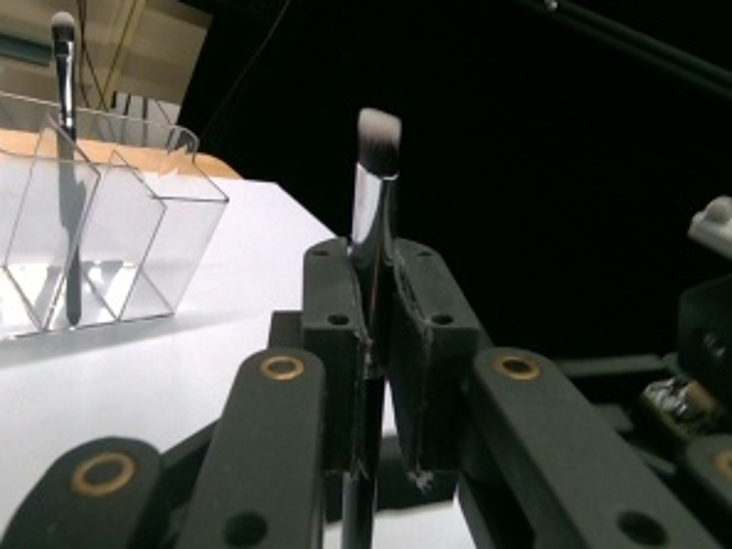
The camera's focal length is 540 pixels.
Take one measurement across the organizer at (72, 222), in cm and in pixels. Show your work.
Physical size ≈ 11.6 cm
Edge pixels: (53, 331), (95, 111)
Size in the image = √((95 - 53)² + (331 - 111)²) = 224 px
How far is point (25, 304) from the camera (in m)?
0.251
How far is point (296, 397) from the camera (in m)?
0.066
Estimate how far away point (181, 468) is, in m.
0.069
